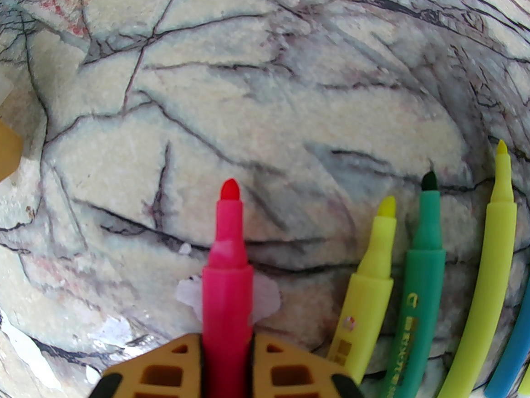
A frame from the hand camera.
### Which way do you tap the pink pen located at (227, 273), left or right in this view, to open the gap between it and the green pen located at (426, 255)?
left

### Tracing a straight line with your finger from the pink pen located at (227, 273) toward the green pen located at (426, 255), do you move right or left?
right

